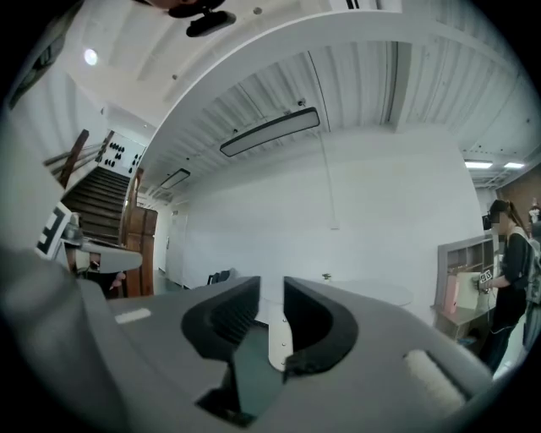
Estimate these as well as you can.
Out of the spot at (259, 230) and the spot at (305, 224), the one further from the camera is the spot at (259, 230).
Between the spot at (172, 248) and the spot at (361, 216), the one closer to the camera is the spot at (361, 216).
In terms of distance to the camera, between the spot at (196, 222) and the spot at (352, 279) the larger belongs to the spot at (196, 222).
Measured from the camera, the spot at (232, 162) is 2.11 meters away.
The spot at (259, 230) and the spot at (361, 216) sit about 1.15 meters from each other.
